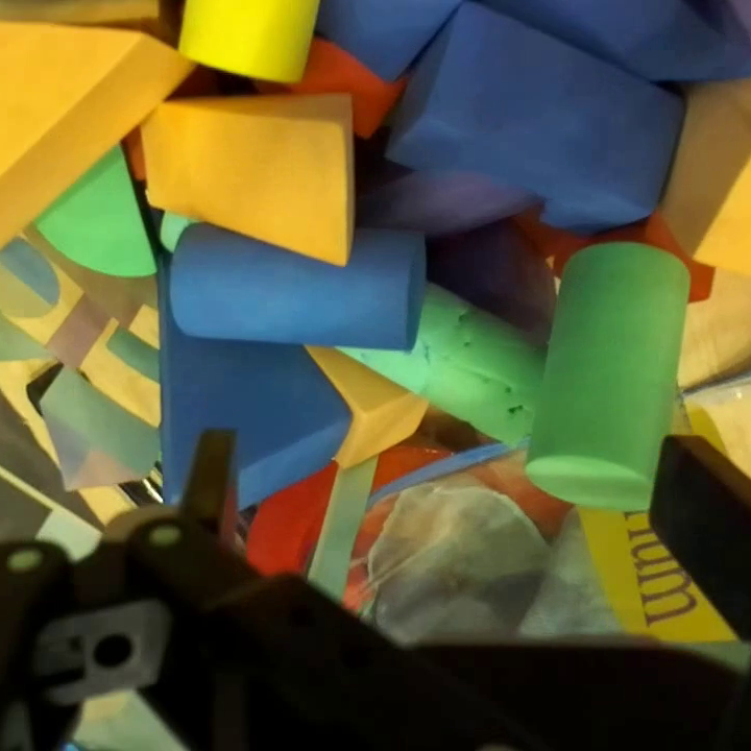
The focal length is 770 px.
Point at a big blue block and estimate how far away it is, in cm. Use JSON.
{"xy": [676, 40], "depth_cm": 21.6}
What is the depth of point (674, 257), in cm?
23.2
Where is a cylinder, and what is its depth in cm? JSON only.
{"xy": [611, 368], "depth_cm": 21.7}
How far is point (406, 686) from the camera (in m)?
0.077
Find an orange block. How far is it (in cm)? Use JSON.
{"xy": [337, 74], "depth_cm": 25.2}
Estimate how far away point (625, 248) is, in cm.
23.2
